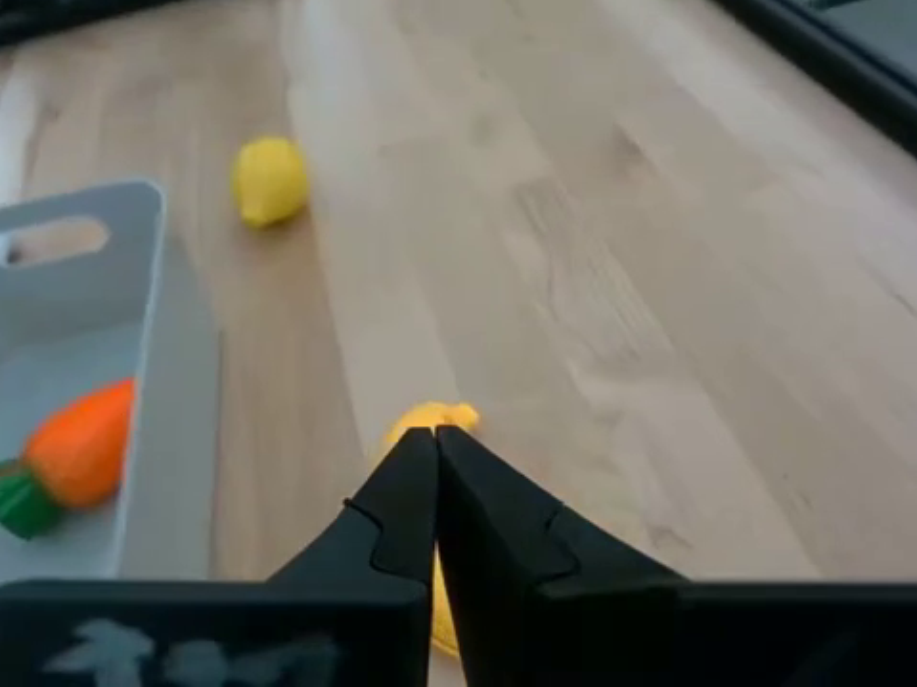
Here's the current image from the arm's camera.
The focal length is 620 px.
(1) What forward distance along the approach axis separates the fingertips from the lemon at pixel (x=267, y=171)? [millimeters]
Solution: 244 millimeters
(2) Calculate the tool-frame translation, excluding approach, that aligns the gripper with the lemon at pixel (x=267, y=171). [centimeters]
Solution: Left 7 centimeters, up 3 centimeters
